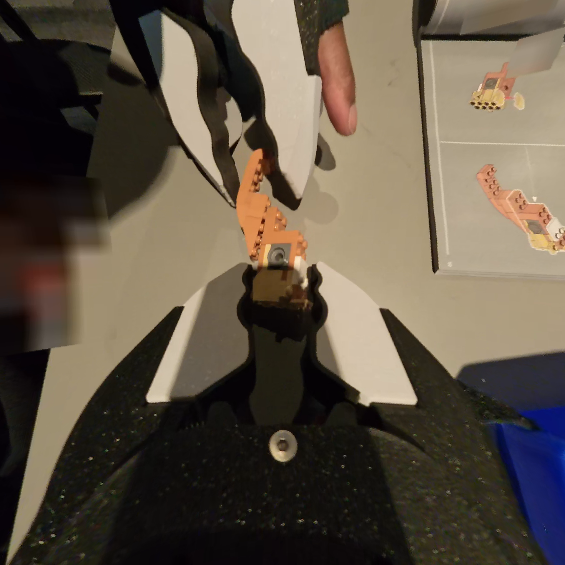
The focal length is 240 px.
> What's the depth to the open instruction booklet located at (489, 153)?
Roughly 161 mm
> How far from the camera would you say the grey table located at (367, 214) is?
Roughly 159 mm
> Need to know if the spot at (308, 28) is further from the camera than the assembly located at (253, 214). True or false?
False
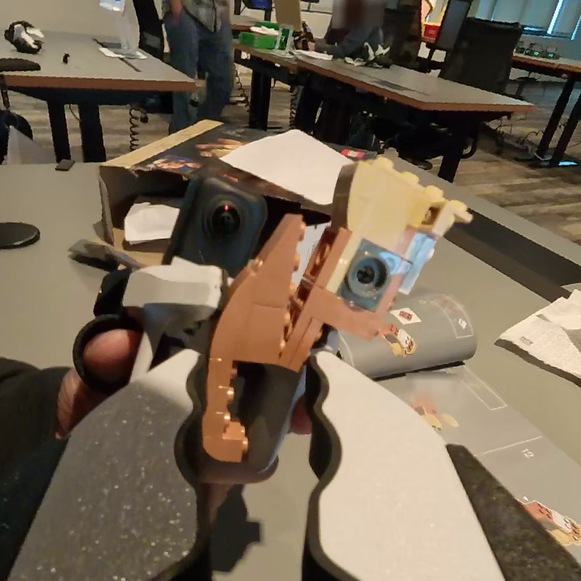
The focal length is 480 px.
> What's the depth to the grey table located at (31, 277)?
Roughly 469 mm
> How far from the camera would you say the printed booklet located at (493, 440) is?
Roughly 346 mm
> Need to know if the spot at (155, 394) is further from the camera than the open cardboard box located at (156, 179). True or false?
False
